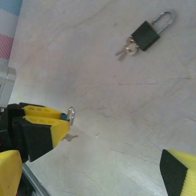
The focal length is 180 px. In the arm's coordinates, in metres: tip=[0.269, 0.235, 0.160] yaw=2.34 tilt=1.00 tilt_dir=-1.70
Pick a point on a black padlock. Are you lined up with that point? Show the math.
Black padlock: at (145, 34)
Spot straight below the gripper: (185, 147)
Offset right in the image ≈ -0.025 m
Offset up in the image ≈ 0.145 m
Image right, in the arm's axes = (cos(yaw), sin(yaw)) = (cos(2.34), sin(2.34)) = (-0.696, 0.718)
Image up, in the arm's axes = (-sin(yaw), cos(yaw)) = (-0.718, -0.696)
Move = offset right × image right + offset up × image up = -0.025 × (-0.696, 0.718) + 0.145 × (-0.718, -0.696) = (-0.087, -0.119) m
New position = tip + move = (0.269, 0.235) + (-0.087, -0.119) = (0.182, 0.116) m
Length of the move = √((-0.087)² + (-0.119)²) = 0.147 m
Lined up (within 0.02 m)? 0.147 ≥ 0.02, so no
